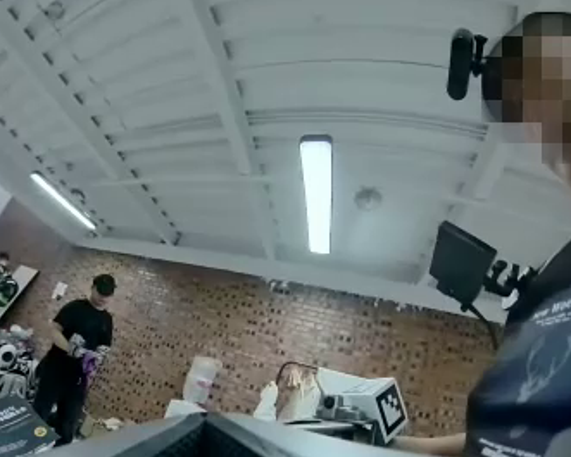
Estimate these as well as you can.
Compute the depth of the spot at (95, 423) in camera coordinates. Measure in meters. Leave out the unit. 1.64
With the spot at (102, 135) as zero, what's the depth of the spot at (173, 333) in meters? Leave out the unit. 0.49
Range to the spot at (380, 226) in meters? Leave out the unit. 2.78
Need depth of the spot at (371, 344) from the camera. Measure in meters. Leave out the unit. 2.61
